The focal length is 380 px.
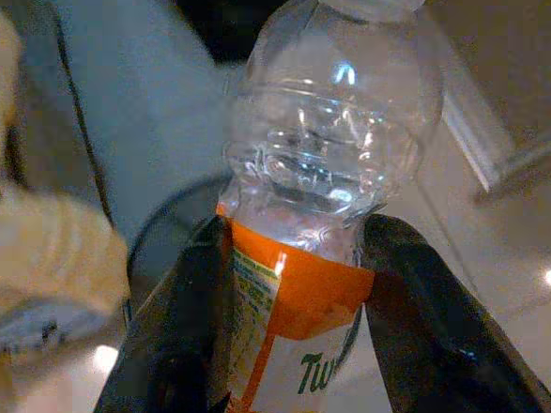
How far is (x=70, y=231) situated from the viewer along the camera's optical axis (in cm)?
31.7

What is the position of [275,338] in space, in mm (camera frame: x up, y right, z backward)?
(-29, 0, -83)

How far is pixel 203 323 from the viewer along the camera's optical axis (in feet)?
0.206

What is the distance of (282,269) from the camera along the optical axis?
0.078 metres

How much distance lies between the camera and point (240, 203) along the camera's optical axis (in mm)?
89

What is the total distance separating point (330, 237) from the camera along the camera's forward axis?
0.084 metres

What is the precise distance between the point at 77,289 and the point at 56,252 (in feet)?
0.155

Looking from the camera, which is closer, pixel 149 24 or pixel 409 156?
pixel 409 156

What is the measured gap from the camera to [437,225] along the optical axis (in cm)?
69.9

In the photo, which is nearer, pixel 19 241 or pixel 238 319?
pixel 238 319

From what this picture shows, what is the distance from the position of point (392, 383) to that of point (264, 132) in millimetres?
60

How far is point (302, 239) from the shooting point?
0.082 metres

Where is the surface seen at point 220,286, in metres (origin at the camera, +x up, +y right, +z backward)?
(-0.015, -0.011, -0.072)

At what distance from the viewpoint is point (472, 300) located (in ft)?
0.219

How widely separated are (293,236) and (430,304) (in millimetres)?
30

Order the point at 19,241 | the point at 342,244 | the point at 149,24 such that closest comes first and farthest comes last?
the point at 342,244 < the point at 19,241 < the point at 149,24

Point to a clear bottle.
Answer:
(328,211)
